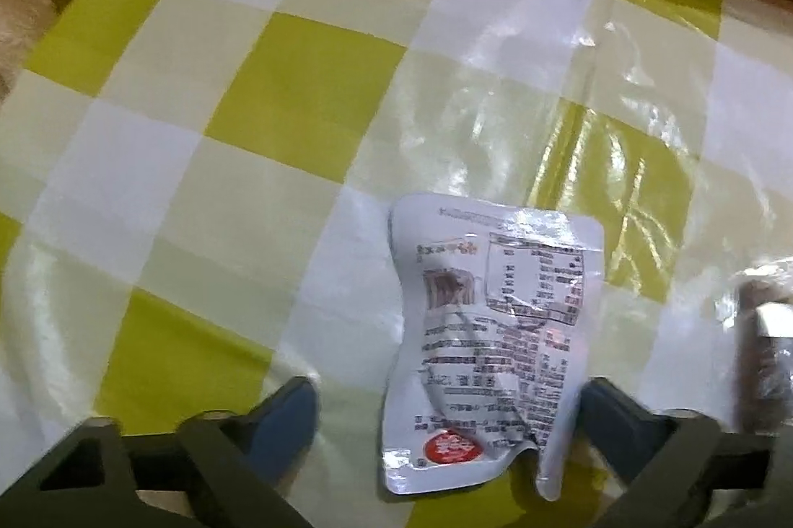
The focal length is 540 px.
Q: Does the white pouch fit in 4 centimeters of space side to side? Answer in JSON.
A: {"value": false}
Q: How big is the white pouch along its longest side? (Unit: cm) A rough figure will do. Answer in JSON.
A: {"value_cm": 8}
